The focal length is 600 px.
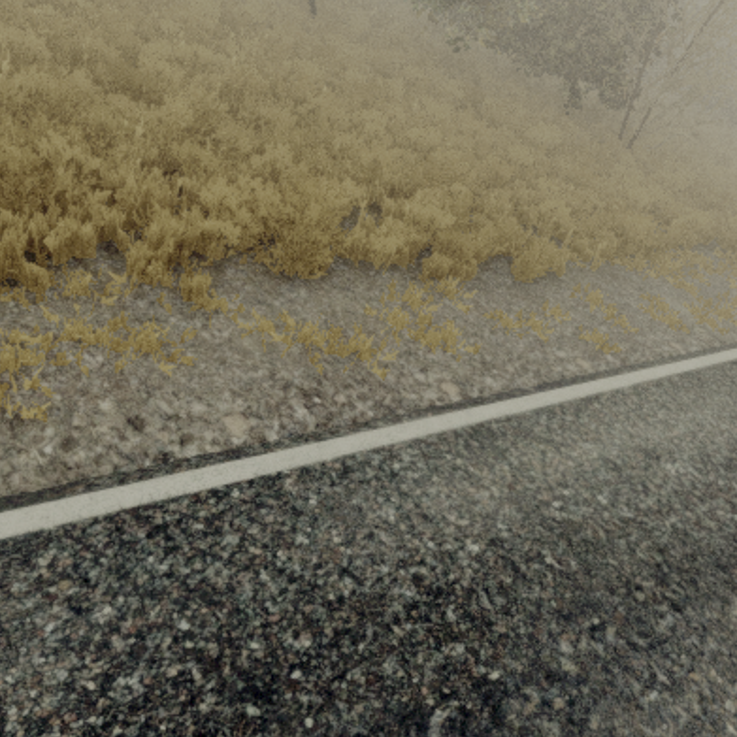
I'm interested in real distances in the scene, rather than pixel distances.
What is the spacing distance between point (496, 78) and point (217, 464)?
57.3 feet

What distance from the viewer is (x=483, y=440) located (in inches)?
188

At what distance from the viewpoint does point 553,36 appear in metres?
16.8

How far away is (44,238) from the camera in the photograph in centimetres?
485

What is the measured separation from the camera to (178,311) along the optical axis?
497 centimetres

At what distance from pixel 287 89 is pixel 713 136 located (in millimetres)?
22371

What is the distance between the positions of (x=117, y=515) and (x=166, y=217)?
2.87m

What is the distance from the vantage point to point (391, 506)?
156 inches

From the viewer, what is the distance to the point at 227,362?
4.72 m

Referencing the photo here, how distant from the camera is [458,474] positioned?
4.38 meters

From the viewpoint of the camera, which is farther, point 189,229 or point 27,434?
point 189,229

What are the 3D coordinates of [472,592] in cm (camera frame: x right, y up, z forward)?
(61, -130, 363)

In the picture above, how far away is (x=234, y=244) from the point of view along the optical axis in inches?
218

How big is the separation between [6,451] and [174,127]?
14.5 ft

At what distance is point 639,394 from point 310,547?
4116 millimetres

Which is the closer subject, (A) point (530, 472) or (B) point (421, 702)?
(B) point (421, 702)

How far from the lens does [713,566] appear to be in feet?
14.6

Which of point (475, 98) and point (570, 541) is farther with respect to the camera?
point (475, 98)

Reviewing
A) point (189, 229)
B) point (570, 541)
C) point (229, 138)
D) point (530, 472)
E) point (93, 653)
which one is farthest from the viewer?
point (229, 138)

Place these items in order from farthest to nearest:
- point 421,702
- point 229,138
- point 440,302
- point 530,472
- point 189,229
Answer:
point 229,138 → point 440,302 → point 189,229 → point 530,472 → point 421,702

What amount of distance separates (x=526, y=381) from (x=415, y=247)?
2113 mm

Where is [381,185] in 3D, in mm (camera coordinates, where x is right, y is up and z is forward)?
(189, 2516, 8069)

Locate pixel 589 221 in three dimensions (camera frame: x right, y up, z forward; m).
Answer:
(3.44, 2.31, 9.15)
